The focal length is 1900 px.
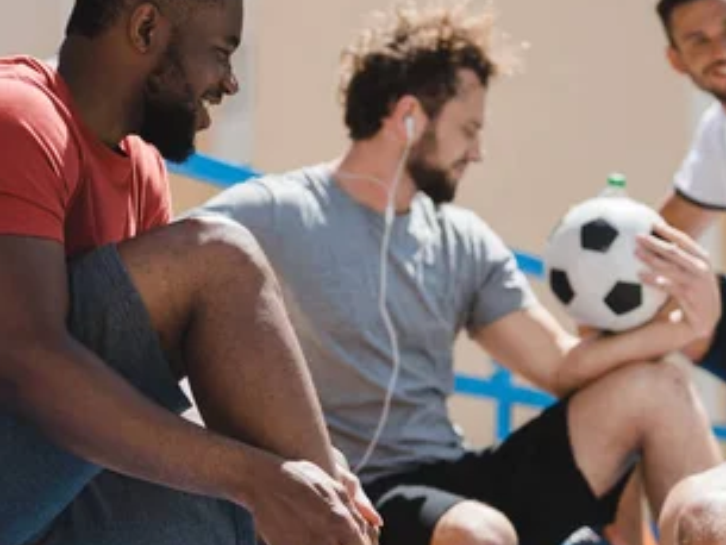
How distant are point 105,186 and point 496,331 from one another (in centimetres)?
133

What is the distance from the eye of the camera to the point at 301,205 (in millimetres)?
3372

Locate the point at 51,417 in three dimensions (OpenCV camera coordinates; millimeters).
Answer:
(-332, 155, 2027)

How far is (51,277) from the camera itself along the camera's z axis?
2.07 m

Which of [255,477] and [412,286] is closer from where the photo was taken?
[255,477]

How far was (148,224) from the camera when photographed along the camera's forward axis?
2563mm

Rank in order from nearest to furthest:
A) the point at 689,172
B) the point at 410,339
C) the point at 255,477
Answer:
the point at 255,477 < the point at 410,339 < the point at 689,172

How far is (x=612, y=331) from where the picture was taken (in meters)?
3.42

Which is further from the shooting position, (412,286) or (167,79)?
(412,286)

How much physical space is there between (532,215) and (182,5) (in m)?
10.3

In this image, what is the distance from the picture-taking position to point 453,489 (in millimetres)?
3298

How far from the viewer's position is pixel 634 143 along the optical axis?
493 inches

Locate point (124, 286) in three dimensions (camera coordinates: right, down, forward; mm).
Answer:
(-270, 16, 2166)

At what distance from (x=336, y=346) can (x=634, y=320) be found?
1.77 ft

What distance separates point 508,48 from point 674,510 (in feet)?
3.81

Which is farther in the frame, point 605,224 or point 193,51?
point 605,224

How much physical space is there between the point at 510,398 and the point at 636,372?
1.20 m

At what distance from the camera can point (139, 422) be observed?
2028mm

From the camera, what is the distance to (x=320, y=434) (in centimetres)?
219

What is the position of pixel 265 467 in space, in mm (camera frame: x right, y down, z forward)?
(-106, 212, 2054)

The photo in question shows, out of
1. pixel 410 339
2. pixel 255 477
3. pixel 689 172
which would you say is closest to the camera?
pixel 255 477

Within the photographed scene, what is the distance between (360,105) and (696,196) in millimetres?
899

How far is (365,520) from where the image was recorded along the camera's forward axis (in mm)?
2148
